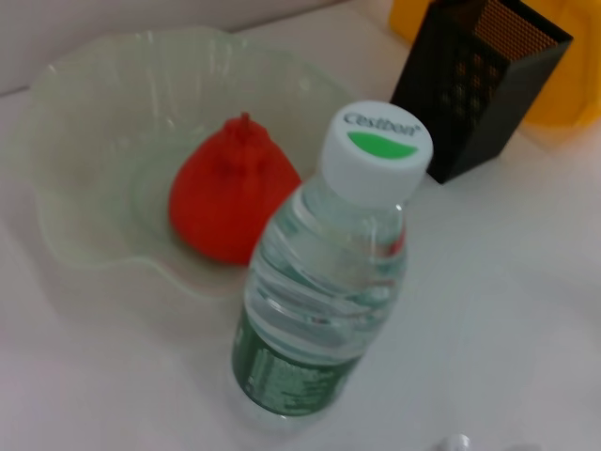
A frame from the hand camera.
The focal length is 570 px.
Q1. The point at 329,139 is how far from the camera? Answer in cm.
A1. Estimated at 17.3 centimetres.

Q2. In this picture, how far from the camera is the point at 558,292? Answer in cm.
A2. 37.5 centimetres, roughly.

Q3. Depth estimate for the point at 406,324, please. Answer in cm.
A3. 33.8 centimetres, roughly.

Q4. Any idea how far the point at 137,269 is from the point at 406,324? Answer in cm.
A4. Looks like 15.9 centimetres.

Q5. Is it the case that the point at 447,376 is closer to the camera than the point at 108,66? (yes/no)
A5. Yes.

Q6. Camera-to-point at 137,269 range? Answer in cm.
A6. Roughly 32.9 centimetres from the viewpoint.

